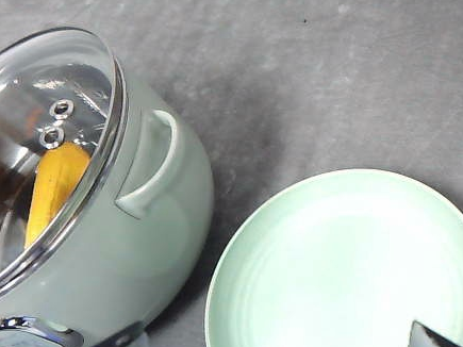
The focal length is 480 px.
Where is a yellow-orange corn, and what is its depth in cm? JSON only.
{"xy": [55, 191], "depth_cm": 39.6}
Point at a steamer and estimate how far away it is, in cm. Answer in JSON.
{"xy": [144, 244], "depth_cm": 33.8}
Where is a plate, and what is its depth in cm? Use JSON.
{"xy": [350, 308], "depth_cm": 34.2}
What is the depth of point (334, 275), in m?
0.357
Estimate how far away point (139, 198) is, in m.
0.308
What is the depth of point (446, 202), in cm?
32.2
